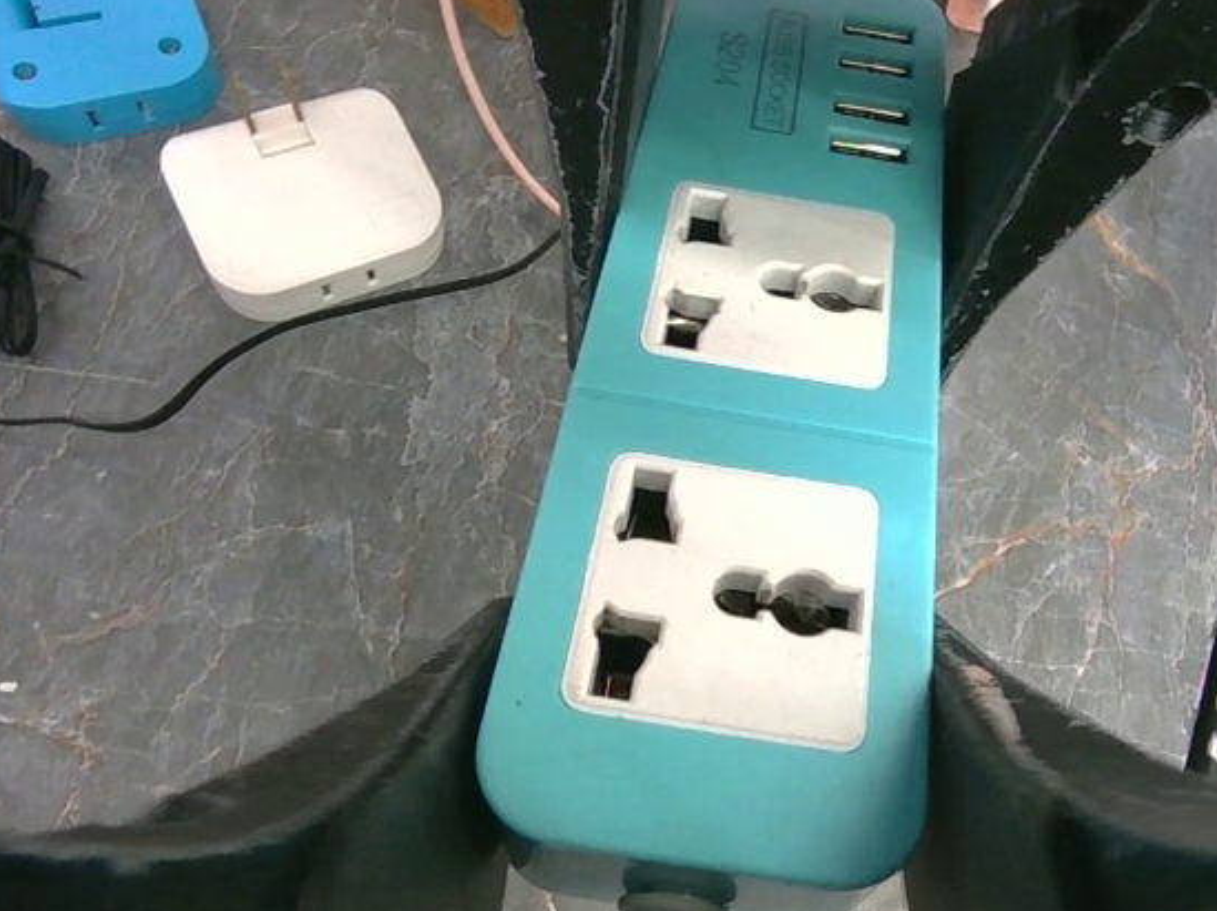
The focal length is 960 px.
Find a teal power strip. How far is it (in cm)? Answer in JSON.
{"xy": [706, 728], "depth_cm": 10.4}
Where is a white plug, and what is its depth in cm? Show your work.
Pixel: (300, 185)
Opposite edges: (192, 240), (427, 167)
Span in pixels = √((427 − 192)² + (240 − 167)²) = 246 px
Physical span ≈ 6.4 cm
Depth = focal length × physical span / span in pixels = 960 × 6.4 / 246 = 25.0 cm
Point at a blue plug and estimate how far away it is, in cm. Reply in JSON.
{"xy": [91, 43], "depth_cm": 25.7}
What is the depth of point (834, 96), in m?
0.16
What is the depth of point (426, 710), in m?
0.10
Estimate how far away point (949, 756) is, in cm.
10.2
